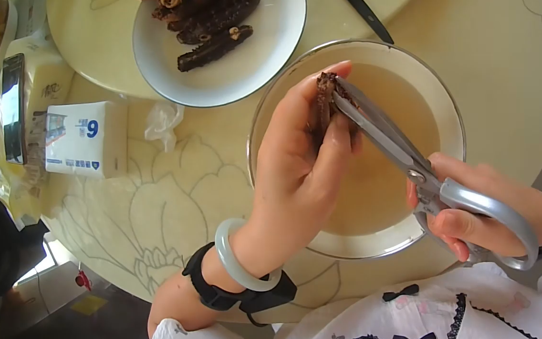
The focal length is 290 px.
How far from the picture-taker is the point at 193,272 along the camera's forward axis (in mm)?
253

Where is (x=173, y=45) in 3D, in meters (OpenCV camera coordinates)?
(-0.113, -0.132, 0.293)

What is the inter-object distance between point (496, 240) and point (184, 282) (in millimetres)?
267

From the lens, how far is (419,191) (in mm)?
190

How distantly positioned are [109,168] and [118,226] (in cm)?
9.9

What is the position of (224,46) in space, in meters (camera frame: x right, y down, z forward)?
(-0.049, -0.119, 0.270)

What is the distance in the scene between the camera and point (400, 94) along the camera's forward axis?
0.271m

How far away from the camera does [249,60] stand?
11.06 inches

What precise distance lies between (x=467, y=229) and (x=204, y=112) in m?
0.302

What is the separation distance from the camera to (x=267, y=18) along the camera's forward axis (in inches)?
10.93

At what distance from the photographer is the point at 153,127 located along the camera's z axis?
0.341 m

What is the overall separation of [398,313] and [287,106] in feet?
0.739

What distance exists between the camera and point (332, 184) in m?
0.180

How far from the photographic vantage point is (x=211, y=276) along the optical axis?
0.817 ft

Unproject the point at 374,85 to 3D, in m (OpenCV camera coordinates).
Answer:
(0.104, -0.085, 0.275)

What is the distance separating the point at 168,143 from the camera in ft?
1.120
